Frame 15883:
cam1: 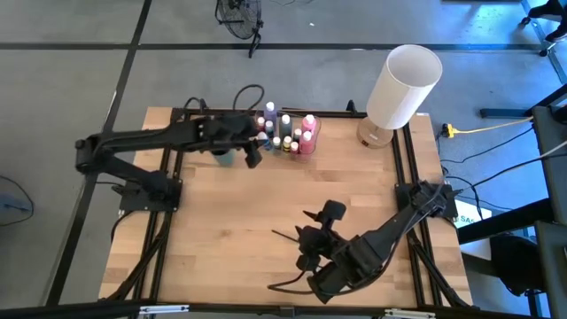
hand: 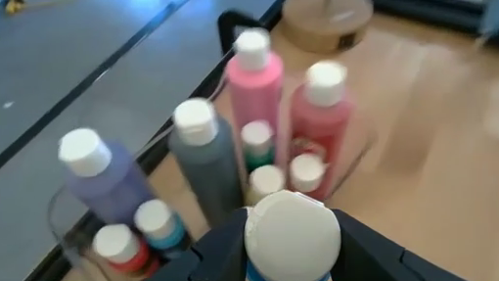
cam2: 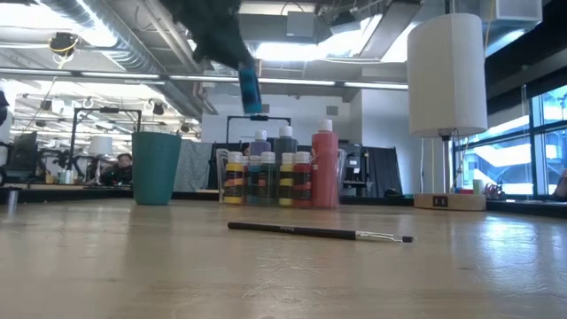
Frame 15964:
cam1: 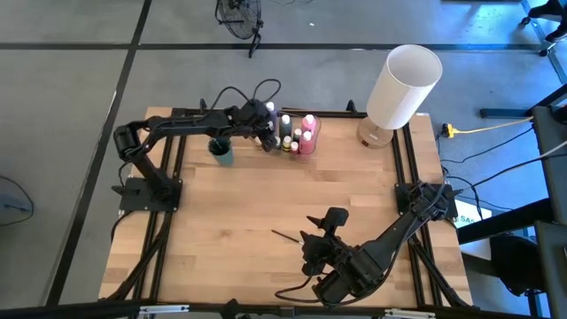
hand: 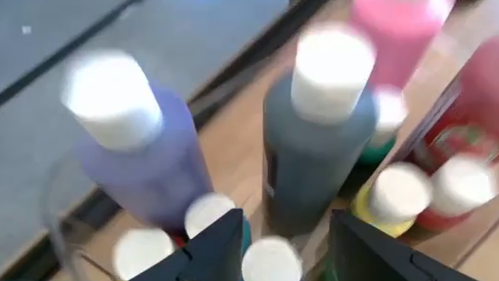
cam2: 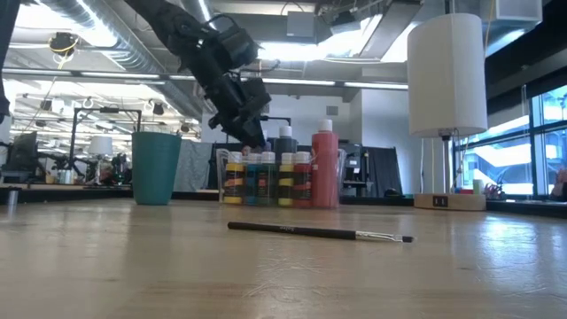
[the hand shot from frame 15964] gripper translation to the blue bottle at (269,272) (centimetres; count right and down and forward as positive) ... (-0.4, 3.5, 1.8)
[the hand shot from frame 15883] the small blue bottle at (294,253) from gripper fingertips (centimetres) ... 2.4
